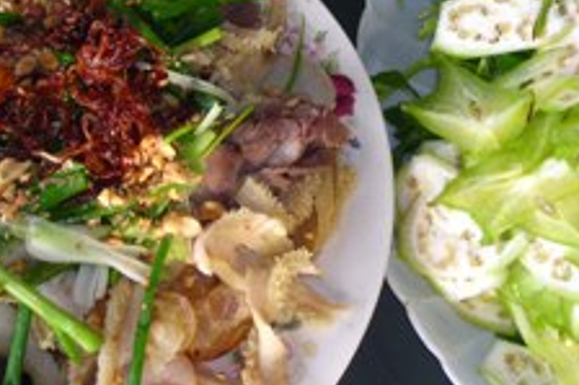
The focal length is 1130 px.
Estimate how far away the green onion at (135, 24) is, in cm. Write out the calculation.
Edge pixels: (113, 0), (166, 50)
Real size ≈ 2.7 cm
Size in the image = √((166 - 113)² + (50 - 0)²) = 73 px
Distance = focal length · real size / size in the image = 1130 · 2.7 / 73 = 41.8 cm
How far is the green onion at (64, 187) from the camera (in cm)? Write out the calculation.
Edge pixels: (38, 198), (87, 173)
Real size ≈ 1.9 cm
Size in the image = √((87 - 38)² + (198 - 173)²) = 55 px
Distance = focal length · real size / size in the image = 1130 · 1.9 / 55 = 39.0 cm
